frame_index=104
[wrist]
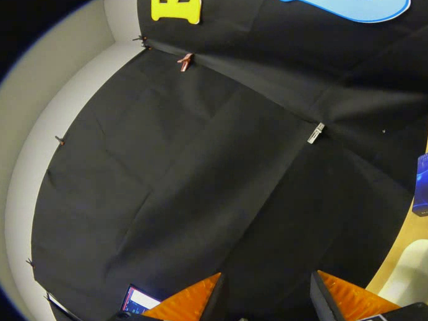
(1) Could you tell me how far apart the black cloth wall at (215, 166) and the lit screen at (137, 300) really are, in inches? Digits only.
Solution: 26.3
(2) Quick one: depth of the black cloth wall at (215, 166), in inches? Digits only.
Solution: 30.8
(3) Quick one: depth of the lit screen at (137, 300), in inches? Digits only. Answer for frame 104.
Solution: 21.1
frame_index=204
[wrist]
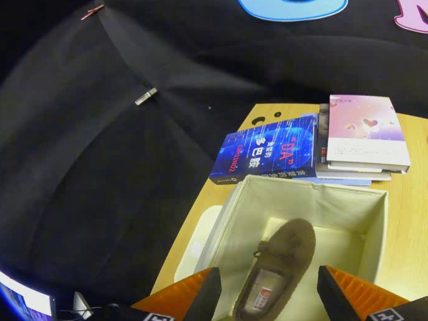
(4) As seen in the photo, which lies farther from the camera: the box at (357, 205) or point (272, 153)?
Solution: point (272, 153)
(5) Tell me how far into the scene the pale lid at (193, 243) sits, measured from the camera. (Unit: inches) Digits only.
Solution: 19.1
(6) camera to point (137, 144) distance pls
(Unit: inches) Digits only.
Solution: 32.6
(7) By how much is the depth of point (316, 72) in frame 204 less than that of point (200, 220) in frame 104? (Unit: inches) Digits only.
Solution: 7.9
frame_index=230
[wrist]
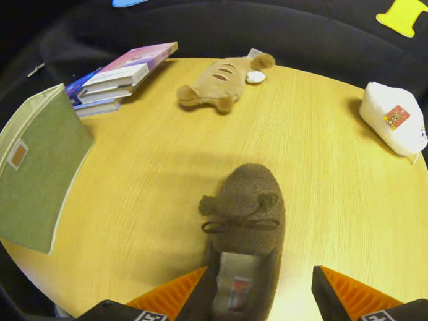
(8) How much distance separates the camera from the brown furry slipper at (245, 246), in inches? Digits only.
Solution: 7.2
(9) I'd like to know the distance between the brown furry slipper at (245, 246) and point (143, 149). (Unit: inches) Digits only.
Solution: 10.7
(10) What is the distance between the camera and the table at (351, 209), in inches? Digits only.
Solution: 9.6
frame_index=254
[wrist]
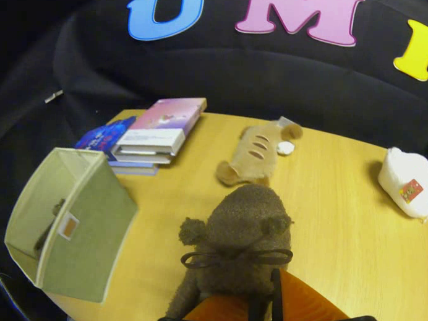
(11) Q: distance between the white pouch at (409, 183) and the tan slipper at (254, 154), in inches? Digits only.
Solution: 13.0
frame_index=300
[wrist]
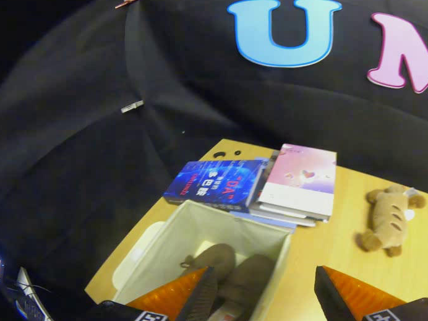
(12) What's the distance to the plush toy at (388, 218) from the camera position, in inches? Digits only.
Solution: 12.4
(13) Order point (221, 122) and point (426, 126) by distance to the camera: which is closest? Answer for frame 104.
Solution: point (426, 126)
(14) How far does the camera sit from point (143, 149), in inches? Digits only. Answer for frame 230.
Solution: 14.3
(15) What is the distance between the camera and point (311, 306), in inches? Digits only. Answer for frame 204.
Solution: 9.0
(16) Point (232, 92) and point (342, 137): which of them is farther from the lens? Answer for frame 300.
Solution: point (232, 92)
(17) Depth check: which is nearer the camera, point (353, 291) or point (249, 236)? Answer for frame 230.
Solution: point (353, 291)
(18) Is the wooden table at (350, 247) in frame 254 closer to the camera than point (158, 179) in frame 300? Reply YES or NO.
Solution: YES
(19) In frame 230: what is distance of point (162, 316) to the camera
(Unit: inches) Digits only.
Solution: 2.5
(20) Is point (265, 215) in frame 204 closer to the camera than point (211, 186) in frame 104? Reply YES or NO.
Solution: YES
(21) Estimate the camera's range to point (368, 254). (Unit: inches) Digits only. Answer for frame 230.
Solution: 7.6
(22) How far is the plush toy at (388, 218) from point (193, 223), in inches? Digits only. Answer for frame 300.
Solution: 17.1
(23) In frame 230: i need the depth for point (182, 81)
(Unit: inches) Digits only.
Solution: 19.9
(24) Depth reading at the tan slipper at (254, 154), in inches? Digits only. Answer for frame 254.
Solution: 16.5
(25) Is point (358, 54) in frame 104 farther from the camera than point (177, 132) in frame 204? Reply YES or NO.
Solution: NO
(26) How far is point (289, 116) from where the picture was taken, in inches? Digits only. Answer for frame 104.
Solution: 33.0
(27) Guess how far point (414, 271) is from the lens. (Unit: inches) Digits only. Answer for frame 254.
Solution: 7.3
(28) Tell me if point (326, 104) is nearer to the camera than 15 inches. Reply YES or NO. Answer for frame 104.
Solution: NO
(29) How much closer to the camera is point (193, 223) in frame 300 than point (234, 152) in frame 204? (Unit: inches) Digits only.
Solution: 6.0
